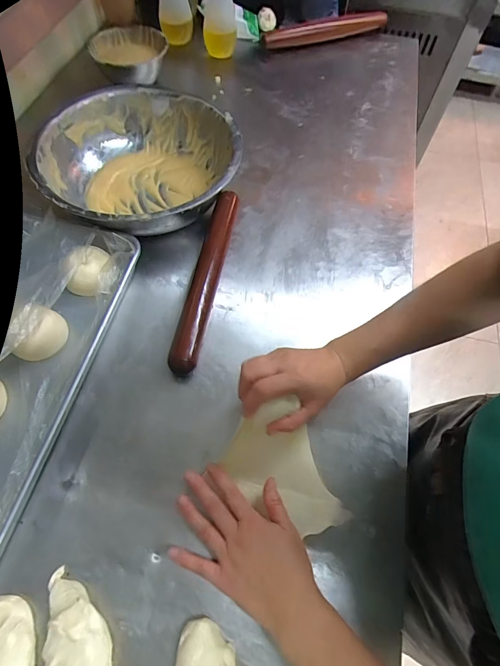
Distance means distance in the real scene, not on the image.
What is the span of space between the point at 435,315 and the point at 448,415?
192 mm

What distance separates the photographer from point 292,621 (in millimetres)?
306

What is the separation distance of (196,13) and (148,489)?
46.62 inches

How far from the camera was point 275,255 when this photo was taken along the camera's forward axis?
0.60 metres

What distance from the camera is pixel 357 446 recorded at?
0.45 m

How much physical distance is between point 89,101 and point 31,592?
2.410ft

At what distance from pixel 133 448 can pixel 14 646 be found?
0.653 ft

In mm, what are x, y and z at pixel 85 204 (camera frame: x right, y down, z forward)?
(-287, -225, 632)

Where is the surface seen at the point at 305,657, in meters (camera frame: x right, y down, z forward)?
(0.044, 0.253, 0.282)

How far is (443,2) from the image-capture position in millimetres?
990

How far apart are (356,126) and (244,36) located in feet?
1.59

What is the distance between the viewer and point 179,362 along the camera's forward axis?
46.7 centimetres

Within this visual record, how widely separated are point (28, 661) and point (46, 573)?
0.226 feet

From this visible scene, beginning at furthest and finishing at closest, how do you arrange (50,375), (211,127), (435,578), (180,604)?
(211,127), (50,375), (435,578), (180,604)

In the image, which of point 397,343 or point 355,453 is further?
point 355,453

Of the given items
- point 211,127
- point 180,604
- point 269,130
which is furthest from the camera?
point 269,130

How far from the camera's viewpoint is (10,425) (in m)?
0.45

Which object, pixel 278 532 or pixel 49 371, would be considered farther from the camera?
pixel 49 371

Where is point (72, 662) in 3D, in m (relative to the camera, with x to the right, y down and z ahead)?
(-0.162, 0.301, 0.330)

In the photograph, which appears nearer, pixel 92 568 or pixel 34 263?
pixel 92 568

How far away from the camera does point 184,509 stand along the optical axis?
0.40 meters

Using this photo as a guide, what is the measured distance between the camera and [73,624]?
34.0cm

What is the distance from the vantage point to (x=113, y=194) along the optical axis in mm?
636
